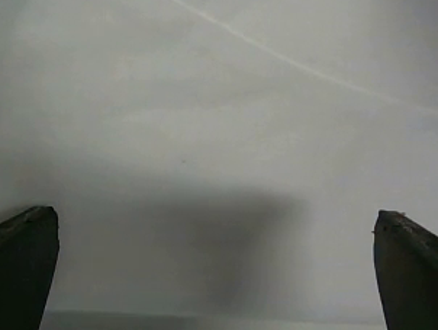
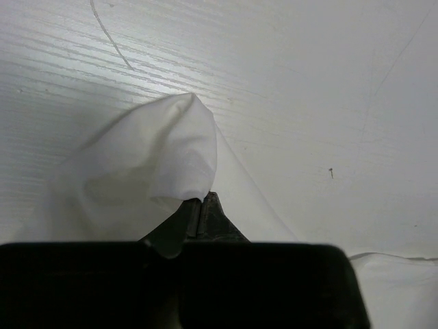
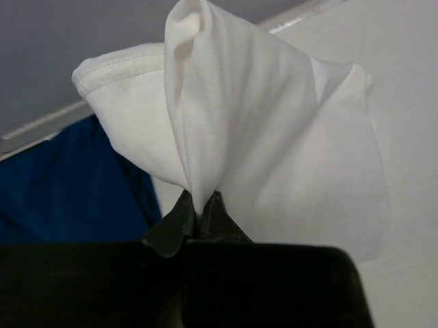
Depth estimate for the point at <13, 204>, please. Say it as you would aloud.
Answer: fourteen inches
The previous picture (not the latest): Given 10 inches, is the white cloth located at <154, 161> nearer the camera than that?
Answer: yes
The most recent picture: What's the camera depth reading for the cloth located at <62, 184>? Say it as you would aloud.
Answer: thirteen inches
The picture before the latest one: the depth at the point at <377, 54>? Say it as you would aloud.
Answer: nine inches
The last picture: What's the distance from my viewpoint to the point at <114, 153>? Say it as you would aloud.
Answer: thirteen inches
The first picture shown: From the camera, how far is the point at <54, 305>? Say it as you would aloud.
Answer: six inches
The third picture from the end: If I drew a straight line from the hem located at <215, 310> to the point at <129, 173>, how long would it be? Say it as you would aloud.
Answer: two inches
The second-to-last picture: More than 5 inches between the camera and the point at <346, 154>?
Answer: yes
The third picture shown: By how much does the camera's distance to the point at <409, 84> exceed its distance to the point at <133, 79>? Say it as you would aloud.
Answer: six inches
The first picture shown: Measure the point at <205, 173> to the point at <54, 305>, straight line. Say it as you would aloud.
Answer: two inches
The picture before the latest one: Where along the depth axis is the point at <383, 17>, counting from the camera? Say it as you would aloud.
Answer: eight inches
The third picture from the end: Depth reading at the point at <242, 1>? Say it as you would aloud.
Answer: six inches
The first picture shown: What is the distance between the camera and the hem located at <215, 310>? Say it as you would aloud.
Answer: seven inches
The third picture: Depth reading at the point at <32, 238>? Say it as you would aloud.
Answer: thirteen inches
